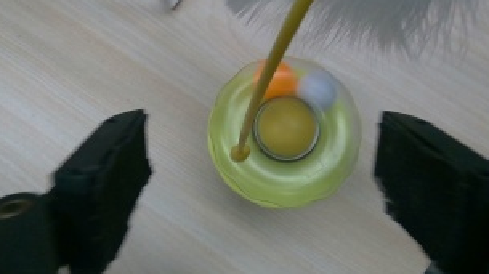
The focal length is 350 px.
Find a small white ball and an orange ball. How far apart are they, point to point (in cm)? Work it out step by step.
Small white ball: at (316, 87), depth ≈ 19.2 cm
Orange ball: at (284, 80), depth ≈ 19.3 cm
Difference in the image plane ≈ 1.8 cm
Depth difference = 19.3 - 19.2 = 0.1 cm
Total distance = sqrt(difference in the image plane^2 + depth difference^2) = sqrt(1.8^2 + 0.1^2) = 1.8 cm
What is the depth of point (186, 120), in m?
0.25
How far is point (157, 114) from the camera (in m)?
0.25
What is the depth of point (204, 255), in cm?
24.0
